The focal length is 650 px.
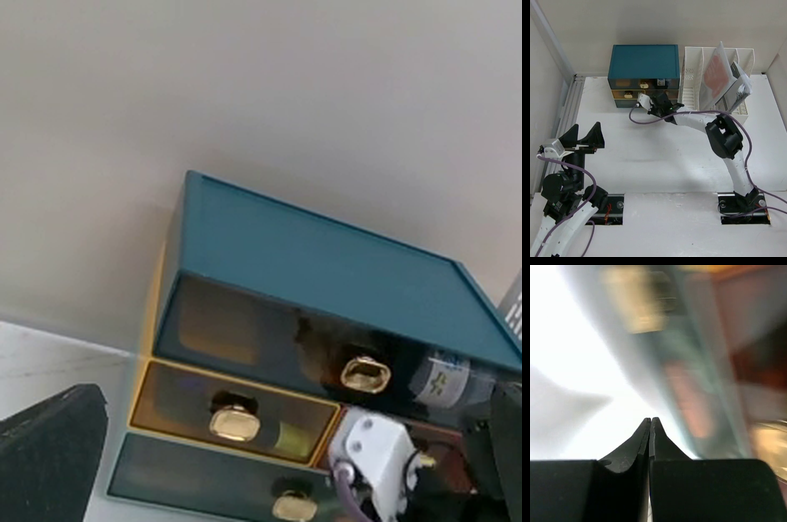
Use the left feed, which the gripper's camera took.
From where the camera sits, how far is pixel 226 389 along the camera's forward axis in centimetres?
51.0

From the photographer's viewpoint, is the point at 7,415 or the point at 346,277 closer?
the point at 346,277

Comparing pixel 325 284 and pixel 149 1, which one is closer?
pixel 325 284

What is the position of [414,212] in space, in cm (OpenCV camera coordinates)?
(18.0, -5.6, 75.8)

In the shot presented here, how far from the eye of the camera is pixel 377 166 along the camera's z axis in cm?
73.2

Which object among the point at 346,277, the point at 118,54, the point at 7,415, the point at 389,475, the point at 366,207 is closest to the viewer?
the point at 389,475

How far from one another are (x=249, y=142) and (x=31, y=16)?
0.772ft

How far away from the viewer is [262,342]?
49.3 centimetres

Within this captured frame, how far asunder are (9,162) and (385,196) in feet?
1.329

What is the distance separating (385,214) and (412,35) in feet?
0.633

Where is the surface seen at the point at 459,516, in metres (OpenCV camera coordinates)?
(0.137, 0.176, 0.427)

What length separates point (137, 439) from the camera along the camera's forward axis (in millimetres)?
522

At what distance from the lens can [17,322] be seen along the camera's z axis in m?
0.769

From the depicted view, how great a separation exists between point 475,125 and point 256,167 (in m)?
0.247

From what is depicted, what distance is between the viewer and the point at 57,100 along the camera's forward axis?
2.254ft

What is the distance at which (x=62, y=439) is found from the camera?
126 millimetres

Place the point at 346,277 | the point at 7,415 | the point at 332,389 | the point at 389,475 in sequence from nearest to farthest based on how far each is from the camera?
the point at 389,475 → the point at 332,389 → the point at 346,277 → the point at 7,415

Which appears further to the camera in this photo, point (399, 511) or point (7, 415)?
point (7, 415)

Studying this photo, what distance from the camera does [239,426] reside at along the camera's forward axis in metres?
0.512

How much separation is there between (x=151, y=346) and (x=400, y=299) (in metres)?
0.223

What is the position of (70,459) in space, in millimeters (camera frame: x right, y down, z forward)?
(-37, 39, 129)

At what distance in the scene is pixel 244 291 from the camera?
0.476 m

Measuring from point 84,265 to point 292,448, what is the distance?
351mm
